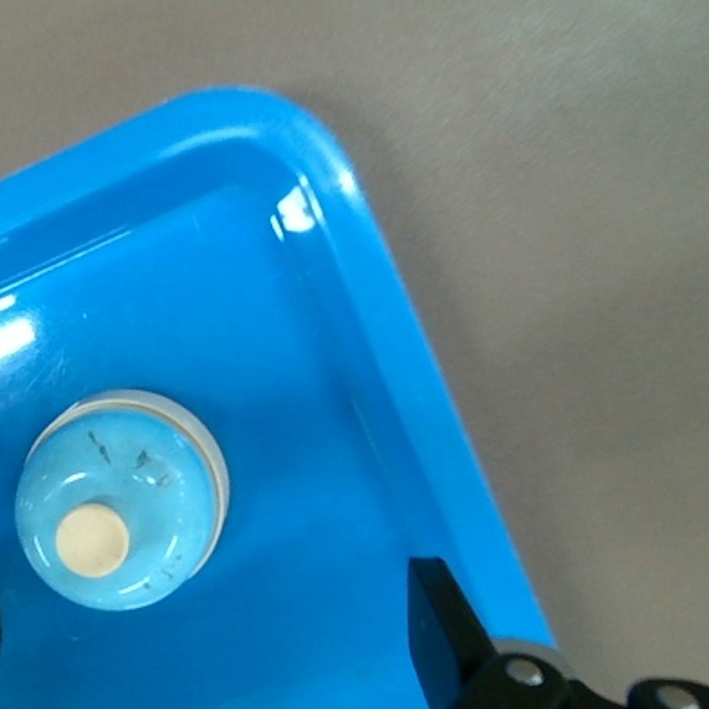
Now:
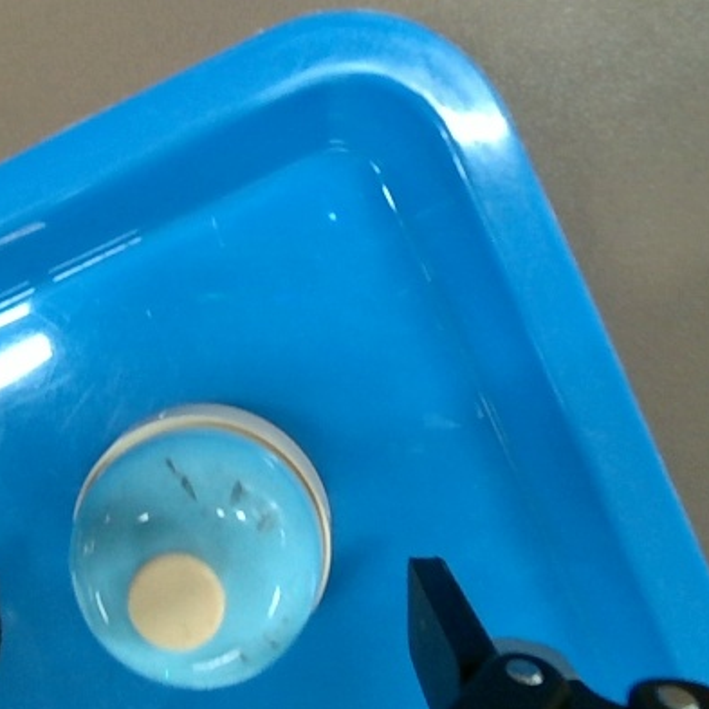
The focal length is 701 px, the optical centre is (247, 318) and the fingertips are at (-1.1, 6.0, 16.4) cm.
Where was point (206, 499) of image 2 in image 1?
[118, 463]
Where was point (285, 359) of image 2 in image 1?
[193, 354]
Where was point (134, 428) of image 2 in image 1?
[72, 408]
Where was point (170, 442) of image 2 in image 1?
[94, 419]
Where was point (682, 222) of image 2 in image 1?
[509, 252]
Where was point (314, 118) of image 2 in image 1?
[212, 167]
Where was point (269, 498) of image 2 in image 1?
[169, 463]
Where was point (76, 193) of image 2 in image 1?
[25, 222]
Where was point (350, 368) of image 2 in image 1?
[245, 363]
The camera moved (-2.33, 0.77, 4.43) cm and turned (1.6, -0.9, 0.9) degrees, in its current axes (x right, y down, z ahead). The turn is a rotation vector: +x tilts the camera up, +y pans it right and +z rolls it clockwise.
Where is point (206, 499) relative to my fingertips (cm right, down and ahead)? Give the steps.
Same point in image 1: (118, 463)
Lens distortion: small
Corrected for the turn = (118, 463) rotated by (-1.6, 0.9, -0.9) degrees = (131, 485)
Disparity in x = 131 - 206 = -75 px
Pixels from centre = 131 - 247 = -116 px
Depth = (focal length × move right - pixels from centre × move ahead) / disparity = (701 × (-2.33) - (-116) × 4.43) / (-75) = (-1633.33 - (-513.88)) / (-75) = -1119.45 / (-75) = 14.9 cm
Right of the camera = (x - centre x) × depth / focal length = (206 - 247) × 14.9 / 701 = -0.9 cm
Down from the camera = (y - centre y) × depth / focal length = (499 - 318) × 14.9 / 701 = 3.8 cm
From the fingertips = (right, down, depth) - fingertips = (-0.9, 3.8, 14.9) - (-1.1, 6.0, 16.4) = (0.2, -2.2, -1.5) cm
Between the fingers? no
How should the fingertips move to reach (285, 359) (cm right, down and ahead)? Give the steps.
Same point in image 1: (193, 354)
Lens distortion: small
Corrected for the turn = (193, 354) rotated by (-1.6, 0.9, -0.9) degrees = (205, 374)
Disparity in x = 205 - 285 = -80 px
Pixels from centre = 205 - 247 = -42 px
Depth = (focal length × move right - pixels from centre × move ahead) / disparity = (701 × (-2.33) - (-42) × 4.43) / (-80) = (-1633.33 - (-186.06)) / (-80) = -1447.27 / (-80) = 18.1 cm
Right of the camera = (x - centre x) × depth / focal length = (285 - 247) × 18.1 / 701 = 1.0 cm
Down from the camera = (y - centre y) × depth / focal length = (359 - 318) × 18.1 / 701 = 1.1 cm
From the fingertips = (right, down, depth) - fingertips = (1.0, 1.1, 18.1) - (-1.1, 6.0, 16.4) = (2.1, -4.9, 1.7) cm
Between the fingers? no
